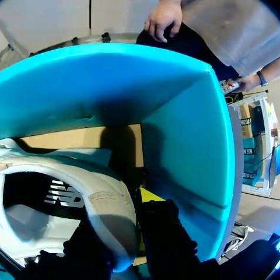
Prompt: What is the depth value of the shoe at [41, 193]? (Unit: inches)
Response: Roughly 3.9 inches.

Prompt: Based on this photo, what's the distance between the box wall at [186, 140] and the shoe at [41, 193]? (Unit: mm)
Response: I'd say 161 millimeters.

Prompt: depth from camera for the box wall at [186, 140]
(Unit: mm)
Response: The camera is 81 millimeters from the box wall at [186, 140].

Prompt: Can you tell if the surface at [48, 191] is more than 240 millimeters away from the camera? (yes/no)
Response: No.

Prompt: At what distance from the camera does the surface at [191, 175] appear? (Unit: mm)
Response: It's 78 millimeters away.

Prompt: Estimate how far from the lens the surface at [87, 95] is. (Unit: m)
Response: 0.068 meters, roughly.

